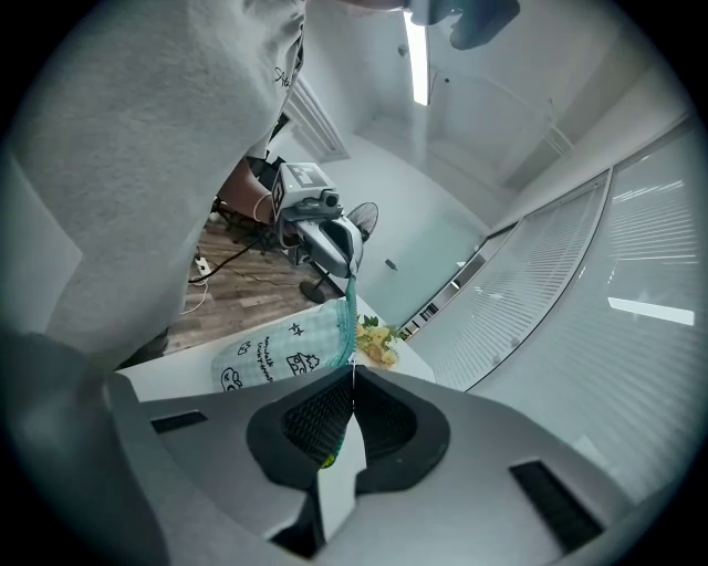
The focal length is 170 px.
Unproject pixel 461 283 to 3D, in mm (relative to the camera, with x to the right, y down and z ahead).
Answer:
(1601, -5, 2270)

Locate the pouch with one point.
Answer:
[277,352]

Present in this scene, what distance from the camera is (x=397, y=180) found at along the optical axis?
2512 mm

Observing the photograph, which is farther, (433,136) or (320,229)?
(433,136)

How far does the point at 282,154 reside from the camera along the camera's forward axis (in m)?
2.237

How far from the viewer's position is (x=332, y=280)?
290.1 cm

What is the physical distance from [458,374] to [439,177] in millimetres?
2887

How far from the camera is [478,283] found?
1248mm

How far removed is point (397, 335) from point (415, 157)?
3.165m

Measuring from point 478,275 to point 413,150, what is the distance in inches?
98.65

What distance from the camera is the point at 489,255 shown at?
201.2cm

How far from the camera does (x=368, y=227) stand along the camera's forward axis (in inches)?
79.22

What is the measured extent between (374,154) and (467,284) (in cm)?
275.9

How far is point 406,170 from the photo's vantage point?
246.5cm

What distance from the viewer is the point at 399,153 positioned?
8.141 feet

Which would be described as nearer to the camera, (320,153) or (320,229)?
(320,229)

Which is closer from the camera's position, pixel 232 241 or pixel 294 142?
pixel 232 241

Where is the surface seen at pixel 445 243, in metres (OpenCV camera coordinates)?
(1.362, -0.609, 2.323)
